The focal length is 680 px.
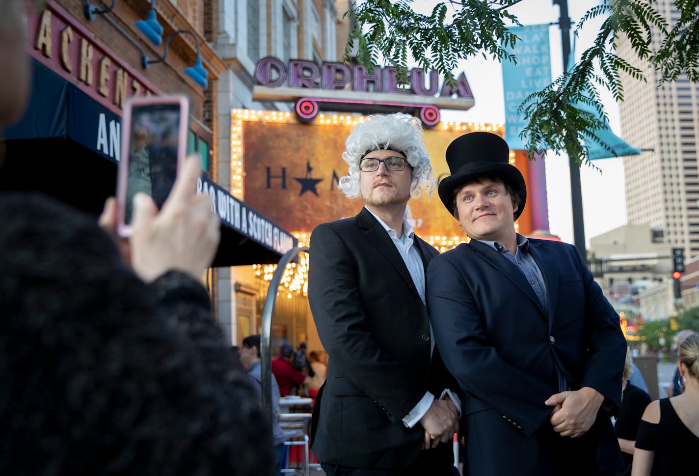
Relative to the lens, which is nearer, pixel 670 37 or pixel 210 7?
pixel 670 37

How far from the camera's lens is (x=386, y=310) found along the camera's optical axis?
10.1 ft

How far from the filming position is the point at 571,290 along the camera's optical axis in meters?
3.18

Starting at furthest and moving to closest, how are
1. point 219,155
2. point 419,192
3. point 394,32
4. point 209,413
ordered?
point 219,155 > point 394,32 > point 419,192 > point 209,413

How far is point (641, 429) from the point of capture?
4.03 metres

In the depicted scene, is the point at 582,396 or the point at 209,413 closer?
the point at 209,413

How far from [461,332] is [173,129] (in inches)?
76.2

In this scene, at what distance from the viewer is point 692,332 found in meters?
5.09

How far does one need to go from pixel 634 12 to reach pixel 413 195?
239 cm

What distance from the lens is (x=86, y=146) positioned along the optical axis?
18.9 feet

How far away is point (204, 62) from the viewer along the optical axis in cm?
1536

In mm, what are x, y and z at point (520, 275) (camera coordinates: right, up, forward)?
(783, -174, 3141)

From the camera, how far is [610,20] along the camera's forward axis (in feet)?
16.0

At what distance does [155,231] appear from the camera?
3.89 ft

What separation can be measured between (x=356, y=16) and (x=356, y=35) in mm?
141

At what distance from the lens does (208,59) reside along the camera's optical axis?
1562 cm

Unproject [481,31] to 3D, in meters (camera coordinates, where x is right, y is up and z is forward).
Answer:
(0.93, 1.45, 4.82)

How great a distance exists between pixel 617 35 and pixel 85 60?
7.01 metres

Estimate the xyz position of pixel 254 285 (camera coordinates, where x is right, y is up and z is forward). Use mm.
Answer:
(-2553, -1280, 18391)

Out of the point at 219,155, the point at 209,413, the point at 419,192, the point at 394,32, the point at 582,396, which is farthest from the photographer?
the point at 219,155

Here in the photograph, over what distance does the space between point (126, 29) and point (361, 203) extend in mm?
7740

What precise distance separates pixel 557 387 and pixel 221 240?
6495 millimetres

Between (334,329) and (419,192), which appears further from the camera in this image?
(419,192)
